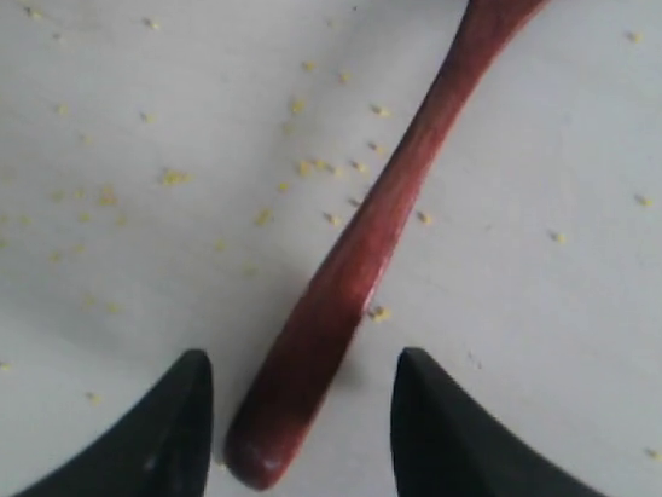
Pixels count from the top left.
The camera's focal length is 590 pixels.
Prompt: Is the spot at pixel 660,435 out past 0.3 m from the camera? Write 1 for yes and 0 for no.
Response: 0

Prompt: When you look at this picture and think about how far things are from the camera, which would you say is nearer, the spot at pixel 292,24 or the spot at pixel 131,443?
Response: The spot at pixel 131,443.

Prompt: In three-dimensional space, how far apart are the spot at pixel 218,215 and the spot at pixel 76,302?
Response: Approximately 0.039 m.

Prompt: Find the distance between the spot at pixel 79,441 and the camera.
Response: Approximately 0.140 m.

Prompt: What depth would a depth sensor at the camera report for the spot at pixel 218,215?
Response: Approximately 0.138 m.

